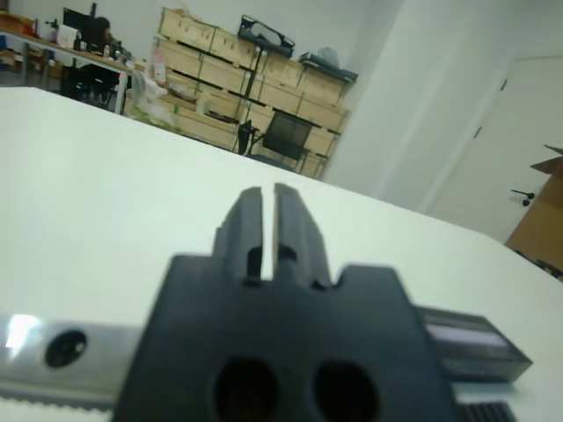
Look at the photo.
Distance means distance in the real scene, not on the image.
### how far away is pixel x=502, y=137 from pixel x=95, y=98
3.79 m

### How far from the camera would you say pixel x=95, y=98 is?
2.71 m

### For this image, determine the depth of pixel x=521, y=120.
1.93 m

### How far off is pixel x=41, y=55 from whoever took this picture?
2.66 m

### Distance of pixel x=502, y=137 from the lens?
2.05 m

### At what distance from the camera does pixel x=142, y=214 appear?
0.25 m

